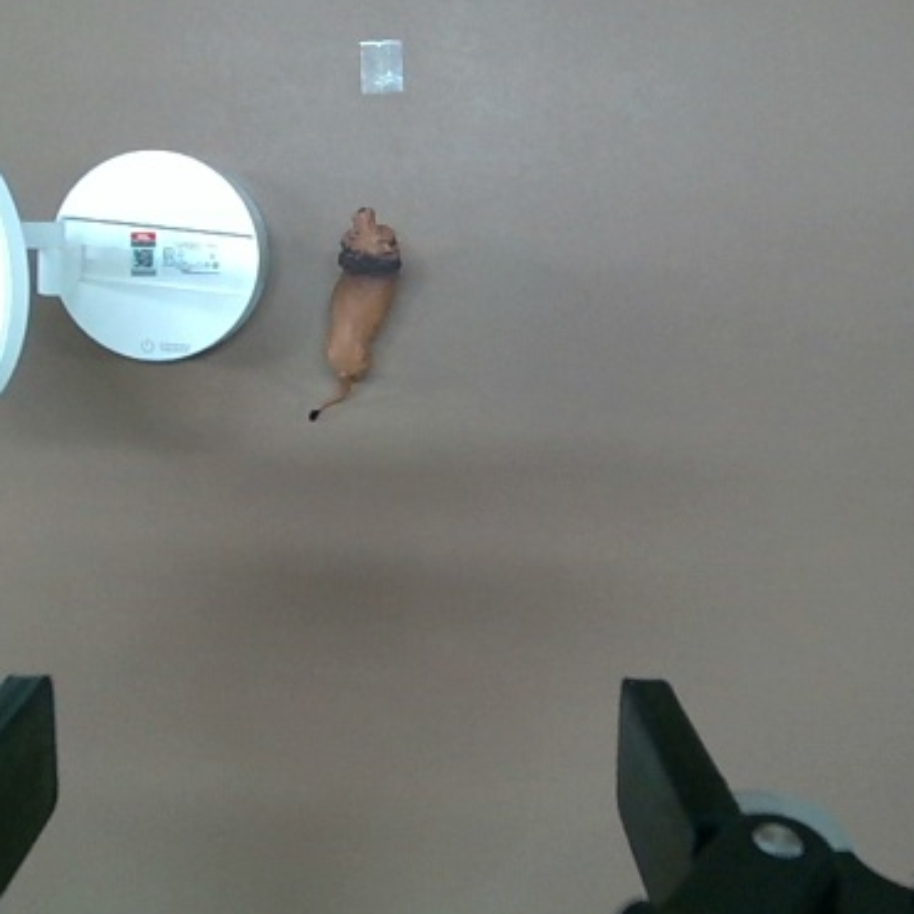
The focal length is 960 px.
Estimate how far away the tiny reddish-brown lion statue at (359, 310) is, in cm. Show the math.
True size ≈ 3.2 cm
Opposite edges: (329, 305), (387, 316)
Apparent size = √((387 − 329)² + (316 − 305)²) = 59 px
Distance = focal length × true size ÷ apparent size = 960 × 3.2 ÷ 59 = 52.1 cm
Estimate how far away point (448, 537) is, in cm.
57.6
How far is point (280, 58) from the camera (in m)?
0.551
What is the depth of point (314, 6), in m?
0.547
